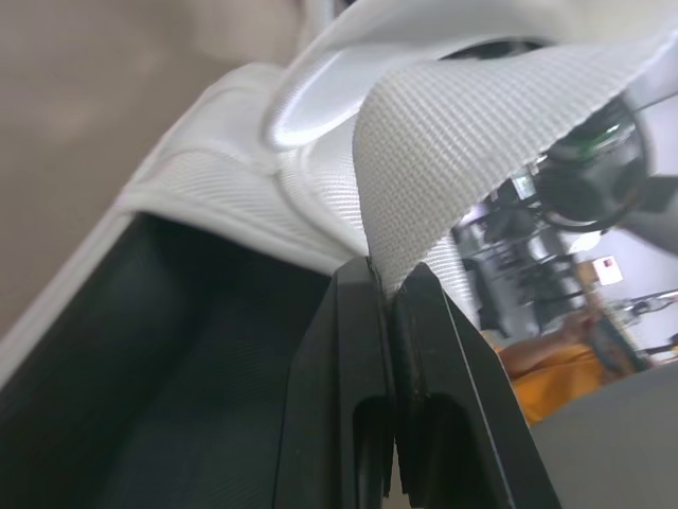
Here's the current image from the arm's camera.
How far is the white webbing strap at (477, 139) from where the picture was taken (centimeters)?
6.3 cm
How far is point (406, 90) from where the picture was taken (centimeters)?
7.0 cm
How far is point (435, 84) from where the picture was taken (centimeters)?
6.8 cm
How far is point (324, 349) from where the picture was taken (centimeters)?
6.4 cm
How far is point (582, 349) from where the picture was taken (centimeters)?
91.7 cm
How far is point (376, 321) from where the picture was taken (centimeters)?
6.7 cm
